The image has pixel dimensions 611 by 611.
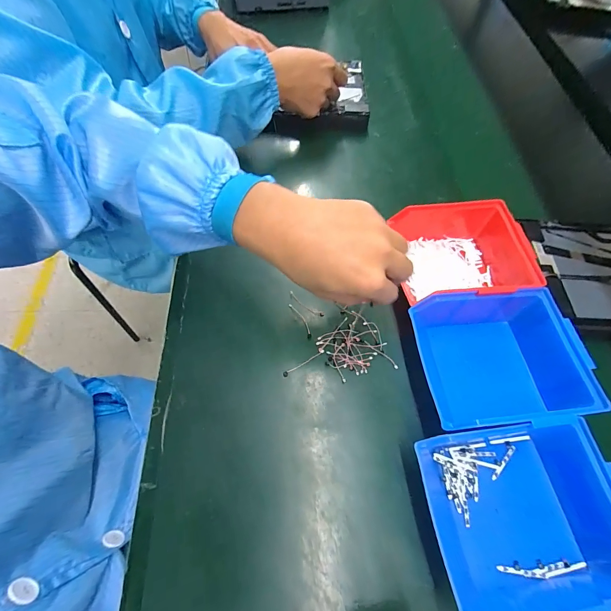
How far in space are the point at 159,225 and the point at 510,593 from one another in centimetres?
39.8

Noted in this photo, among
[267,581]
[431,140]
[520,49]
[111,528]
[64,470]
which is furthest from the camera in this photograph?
[520,49]

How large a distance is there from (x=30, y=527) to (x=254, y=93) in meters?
0.47

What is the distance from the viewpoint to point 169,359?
33.7cm

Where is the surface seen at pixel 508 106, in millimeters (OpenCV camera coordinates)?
(945, -927, 1510)

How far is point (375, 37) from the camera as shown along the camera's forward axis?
64.5 centimetres

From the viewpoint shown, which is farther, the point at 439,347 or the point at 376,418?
the point at 439,347

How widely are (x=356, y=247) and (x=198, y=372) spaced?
0.21 m

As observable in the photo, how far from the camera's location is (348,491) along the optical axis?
0.29m

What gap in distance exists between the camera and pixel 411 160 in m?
0.49

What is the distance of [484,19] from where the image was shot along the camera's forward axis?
4.515 ft

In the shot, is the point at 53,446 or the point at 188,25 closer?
the point at 53,446

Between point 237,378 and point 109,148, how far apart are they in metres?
0.23

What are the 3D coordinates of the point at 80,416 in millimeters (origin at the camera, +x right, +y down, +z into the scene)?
(-234, 116, 338)

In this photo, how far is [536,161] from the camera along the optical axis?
61.71 inches

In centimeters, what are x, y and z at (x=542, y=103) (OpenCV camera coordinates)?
(103.9, -88.4, 141.8)

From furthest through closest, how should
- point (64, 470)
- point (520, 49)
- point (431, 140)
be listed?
point (520, 49)
point (431, 140)
point (64, 470)

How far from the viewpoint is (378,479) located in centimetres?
29.0

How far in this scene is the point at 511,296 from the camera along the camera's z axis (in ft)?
1.05

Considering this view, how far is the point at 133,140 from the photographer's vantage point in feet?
0.84

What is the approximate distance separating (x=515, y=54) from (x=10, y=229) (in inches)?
73.47

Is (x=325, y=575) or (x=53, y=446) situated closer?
(x=325, y=575)

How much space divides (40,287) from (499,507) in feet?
4.66
